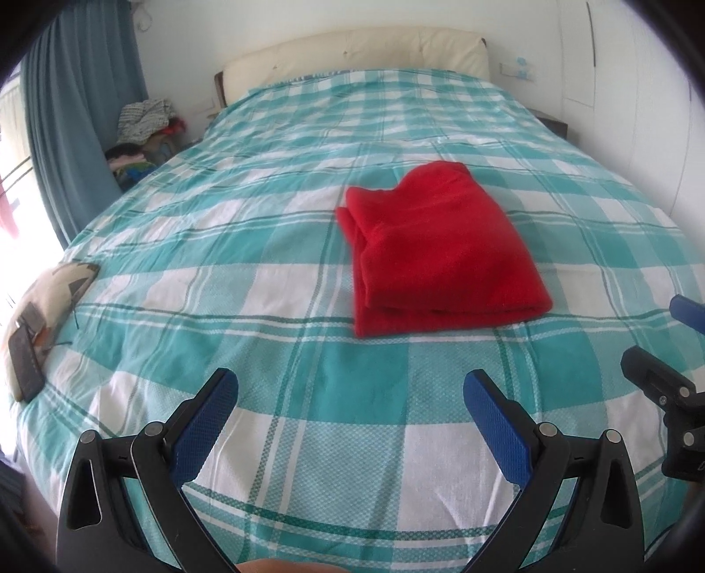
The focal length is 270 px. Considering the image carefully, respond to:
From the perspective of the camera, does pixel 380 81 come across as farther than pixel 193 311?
Yes

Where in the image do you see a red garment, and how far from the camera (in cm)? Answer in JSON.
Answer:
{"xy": [436, 251], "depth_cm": 22.8}

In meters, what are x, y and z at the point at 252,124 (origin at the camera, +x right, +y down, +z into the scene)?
(-0.473, -0.818, 1.086)

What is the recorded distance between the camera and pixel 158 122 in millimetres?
1340

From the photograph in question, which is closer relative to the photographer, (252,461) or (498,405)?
(498,405)

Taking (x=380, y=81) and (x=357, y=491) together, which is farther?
(x=380, y=81)

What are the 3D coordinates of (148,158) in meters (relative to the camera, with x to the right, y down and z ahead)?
(-1.495, -0.999, 1.428)

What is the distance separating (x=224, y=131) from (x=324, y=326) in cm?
141.9

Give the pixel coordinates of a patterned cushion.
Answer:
(53,291)

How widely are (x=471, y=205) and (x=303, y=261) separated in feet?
0.656

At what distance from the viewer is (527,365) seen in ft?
0.575

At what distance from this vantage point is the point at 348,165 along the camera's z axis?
48.2cm

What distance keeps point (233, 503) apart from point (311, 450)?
0.072 m

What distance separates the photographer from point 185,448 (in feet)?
0.197

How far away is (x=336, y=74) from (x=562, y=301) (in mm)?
1442

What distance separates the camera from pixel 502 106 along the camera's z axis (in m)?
0.839

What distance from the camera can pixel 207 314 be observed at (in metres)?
0.271

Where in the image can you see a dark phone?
(24, 364)

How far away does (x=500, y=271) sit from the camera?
0.683ft

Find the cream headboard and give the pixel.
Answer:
(353, 53)

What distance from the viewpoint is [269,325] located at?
9.91 inches
